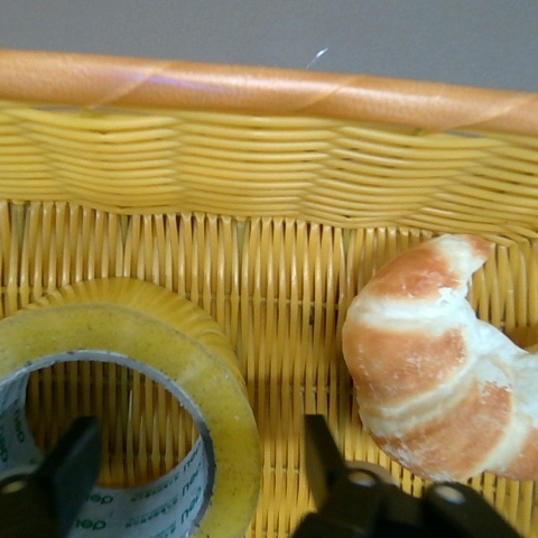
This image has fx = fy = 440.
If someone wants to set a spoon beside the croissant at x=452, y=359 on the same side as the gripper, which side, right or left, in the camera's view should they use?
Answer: left
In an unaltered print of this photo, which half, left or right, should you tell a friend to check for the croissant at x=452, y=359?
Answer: right
